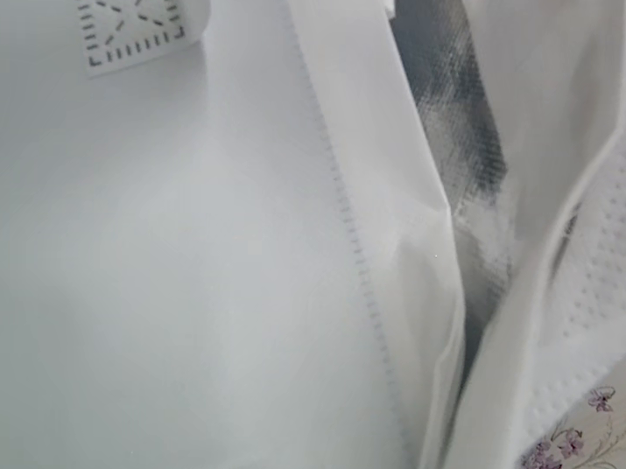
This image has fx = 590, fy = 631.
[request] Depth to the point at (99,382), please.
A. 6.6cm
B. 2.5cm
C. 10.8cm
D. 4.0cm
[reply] C. 10.8cm
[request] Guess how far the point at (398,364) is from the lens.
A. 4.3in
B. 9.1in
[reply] A. 4.3in
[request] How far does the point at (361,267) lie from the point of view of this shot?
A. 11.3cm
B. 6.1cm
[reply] A. 11.3cm
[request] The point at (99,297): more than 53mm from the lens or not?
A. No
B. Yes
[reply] B. Yes
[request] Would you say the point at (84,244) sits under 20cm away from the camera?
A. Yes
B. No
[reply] A. Yes
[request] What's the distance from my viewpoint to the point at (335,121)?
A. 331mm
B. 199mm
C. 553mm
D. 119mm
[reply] D. 119mm
